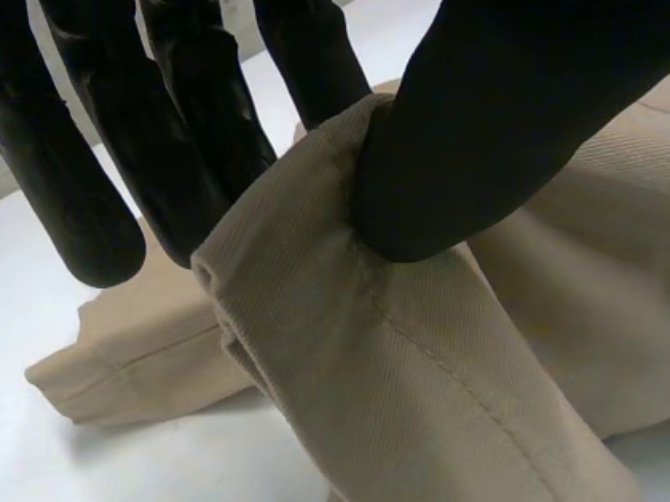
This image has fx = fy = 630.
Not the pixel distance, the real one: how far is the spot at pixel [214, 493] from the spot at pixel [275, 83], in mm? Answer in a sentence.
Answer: A straight line from the spot at pixel [214, 493] to the spot at pixel [275, 83] would be 554 mm long.
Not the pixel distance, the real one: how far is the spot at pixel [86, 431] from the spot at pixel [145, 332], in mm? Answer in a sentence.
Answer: A straight line from the spot at pixel [86, 431] to the spot at pixel [145, 332] would be 81 mm long.
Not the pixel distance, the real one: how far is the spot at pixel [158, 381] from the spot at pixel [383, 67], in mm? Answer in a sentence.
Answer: A straight line from the spot at pixel [158, 381] to the spot at pixel [383, 67] would be 451 mm long.
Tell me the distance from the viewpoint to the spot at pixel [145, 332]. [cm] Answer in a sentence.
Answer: The spot at pixel [145, 332] has a depth from the camera of 30.1 cm.
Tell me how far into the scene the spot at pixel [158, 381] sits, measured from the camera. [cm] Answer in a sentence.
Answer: Relative to the camera, the spot at pixel [158, 381] sits at a depth of 31.0 cm.
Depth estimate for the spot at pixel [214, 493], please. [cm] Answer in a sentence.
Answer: The camera is separated from the spot at pixel [214, 493] by 27.6 cm.
